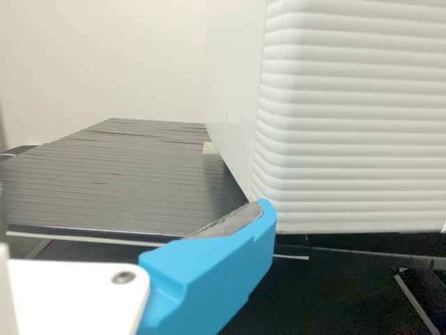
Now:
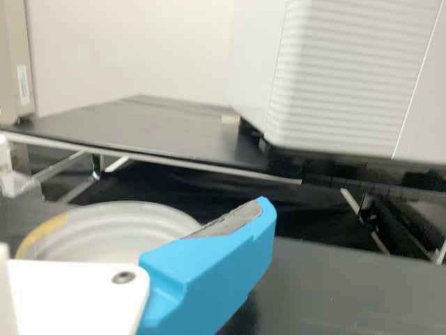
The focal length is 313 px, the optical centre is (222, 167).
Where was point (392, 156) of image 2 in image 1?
[441, 230]
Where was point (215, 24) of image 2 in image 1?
[191, 32]
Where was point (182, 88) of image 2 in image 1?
[161, 105]
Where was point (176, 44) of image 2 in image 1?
[149, 58]
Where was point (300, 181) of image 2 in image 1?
[306, 257]
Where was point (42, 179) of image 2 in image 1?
out of view
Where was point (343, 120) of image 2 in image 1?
[368, 186]
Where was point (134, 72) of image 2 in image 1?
[105, 92]
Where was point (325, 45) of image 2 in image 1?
[332, 79]
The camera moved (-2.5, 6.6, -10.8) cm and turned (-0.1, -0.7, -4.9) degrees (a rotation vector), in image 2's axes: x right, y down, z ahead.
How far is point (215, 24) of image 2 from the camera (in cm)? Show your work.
In image 1: (191, 32)
Lens distortion: small
With the camera's turn undone = (191, 32) rotated by (0.1, 0.7, 4.9) degrees = (206, 29)
Parallax in x = 206 − 215 = -9 px, too small to triangulate
Depth ≈ 103.0 cm
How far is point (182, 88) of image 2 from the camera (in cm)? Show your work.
In image 1: (161, 105)
Lens distortion: small
With the camera's turn undone = (161, 105) rotated by (0.1, 0.7, 4.9) degrees = (170, 100)
Parallax in x = 170 − 182 = -12 px
Pixels from centre = 170 − 222 = -52 px
Depth = (focal length × move right − pixels from centre × move ahead) / parallax = (313 × (-2.5) − (-52) × (-10.8)) / (-12) = (-782.5 − 561.6) / (-12) = -1344.1 / (-12) = 112.0 cm
